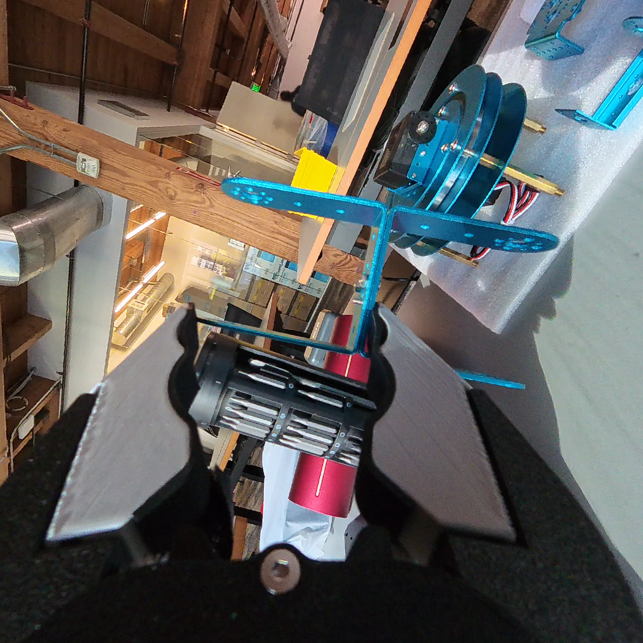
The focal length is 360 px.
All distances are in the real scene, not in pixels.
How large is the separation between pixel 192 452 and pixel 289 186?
0.10 metres

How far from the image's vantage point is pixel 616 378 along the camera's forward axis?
17.4 cm

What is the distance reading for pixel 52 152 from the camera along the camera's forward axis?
7.132 feet

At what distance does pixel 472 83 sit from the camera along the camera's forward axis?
23.8cm

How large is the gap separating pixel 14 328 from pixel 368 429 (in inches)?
212.44

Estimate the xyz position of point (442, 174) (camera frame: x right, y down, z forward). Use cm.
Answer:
(7.2, -8.8, 23.3)

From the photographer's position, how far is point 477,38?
4.243 ft

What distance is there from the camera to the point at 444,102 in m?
0.28

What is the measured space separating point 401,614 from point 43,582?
0.170ft

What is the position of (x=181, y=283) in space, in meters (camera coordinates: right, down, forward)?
(-1.902, -0.495, 4.651)

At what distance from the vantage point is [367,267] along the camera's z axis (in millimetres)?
148

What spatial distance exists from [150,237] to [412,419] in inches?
211.10

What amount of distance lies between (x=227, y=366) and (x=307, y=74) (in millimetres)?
1963

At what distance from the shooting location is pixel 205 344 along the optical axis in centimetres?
19.4

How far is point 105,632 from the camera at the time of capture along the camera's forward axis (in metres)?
0.04

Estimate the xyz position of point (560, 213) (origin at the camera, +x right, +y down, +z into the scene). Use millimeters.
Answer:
(141, -63, 235)

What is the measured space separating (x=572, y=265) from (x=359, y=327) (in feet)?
0.50

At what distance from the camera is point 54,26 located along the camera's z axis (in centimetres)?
336.3
